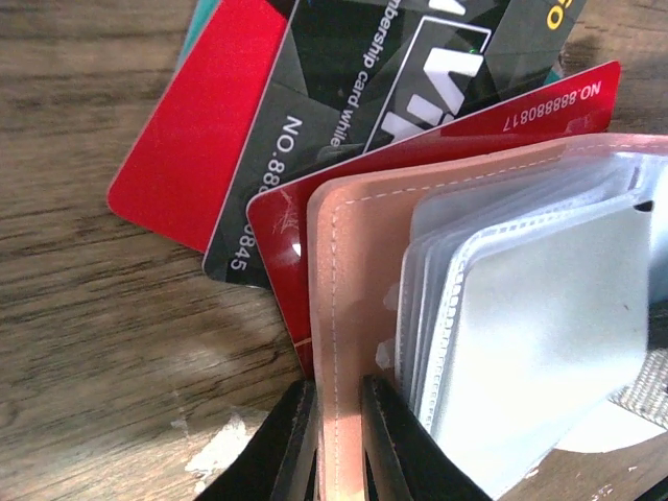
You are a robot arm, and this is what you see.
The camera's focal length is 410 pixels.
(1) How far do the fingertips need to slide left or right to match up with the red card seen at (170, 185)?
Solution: 2.5 centimetres to the left
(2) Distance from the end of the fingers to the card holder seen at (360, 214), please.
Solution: 4.8 centimetres
